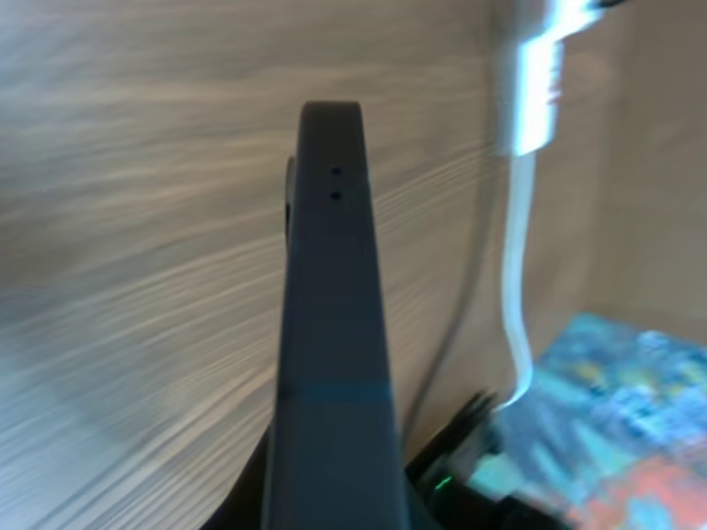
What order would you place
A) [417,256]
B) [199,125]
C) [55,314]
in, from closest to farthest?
[55,314], [199,125], [417,256]

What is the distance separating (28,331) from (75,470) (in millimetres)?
73

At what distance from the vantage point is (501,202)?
0.501 metres

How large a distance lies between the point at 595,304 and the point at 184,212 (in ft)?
2.758

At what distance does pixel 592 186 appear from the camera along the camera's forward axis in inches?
29.45

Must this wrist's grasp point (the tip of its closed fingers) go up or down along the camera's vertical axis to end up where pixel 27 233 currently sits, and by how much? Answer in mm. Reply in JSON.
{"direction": "up", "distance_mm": 46}

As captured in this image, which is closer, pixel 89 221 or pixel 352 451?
pixel 352 451

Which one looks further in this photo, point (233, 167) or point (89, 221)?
point (233, 167)

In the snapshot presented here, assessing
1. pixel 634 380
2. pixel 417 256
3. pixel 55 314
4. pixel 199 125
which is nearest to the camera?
pixel 55 314

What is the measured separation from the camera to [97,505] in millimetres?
224

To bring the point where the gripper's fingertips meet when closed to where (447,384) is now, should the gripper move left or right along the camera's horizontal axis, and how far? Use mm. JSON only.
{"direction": "right", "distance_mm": 102}

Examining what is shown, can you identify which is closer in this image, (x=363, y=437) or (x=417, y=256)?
(x=363, y=437)

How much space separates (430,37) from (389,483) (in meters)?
0.349

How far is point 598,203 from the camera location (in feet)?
2.603

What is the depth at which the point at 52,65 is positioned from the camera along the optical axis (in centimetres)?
17.0

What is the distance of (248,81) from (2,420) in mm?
185

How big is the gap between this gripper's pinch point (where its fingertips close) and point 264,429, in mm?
225

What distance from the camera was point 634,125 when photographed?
759 millimetres

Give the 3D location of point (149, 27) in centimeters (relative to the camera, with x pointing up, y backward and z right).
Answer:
(9.9, -19.4, -8.5)

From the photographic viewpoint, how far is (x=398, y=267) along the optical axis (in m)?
0.381

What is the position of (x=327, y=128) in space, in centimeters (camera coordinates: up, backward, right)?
(3.1, -11.0, -0.6)

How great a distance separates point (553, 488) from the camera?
1.072 metres

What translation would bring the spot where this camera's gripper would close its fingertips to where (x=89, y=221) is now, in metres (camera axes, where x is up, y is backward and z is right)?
(0.052, -0.097, -0.104)

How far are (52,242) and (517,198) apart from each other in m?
0.465

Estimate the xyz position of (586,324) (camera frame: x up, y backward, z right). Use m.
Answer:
(-0.111, -0.905, 0.432)

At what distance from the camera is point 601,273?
858 mm
